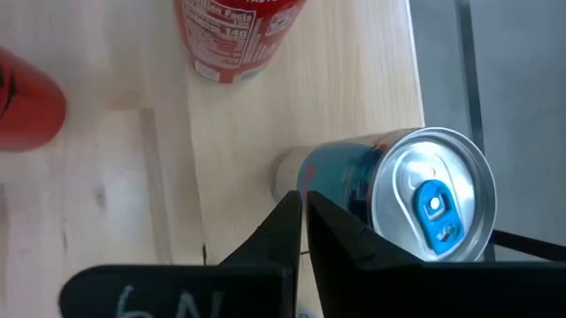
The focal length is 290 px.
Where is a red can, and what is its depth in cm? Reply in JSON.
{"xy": [32, 98], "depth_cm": 17.6}
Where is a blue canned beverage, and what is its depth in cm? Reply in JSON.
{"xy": [405, 177], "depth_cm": 9.9}
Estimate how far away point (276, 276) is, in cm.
3.5
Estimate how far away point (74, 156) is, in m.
0.224
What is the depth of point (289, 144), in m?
0.224
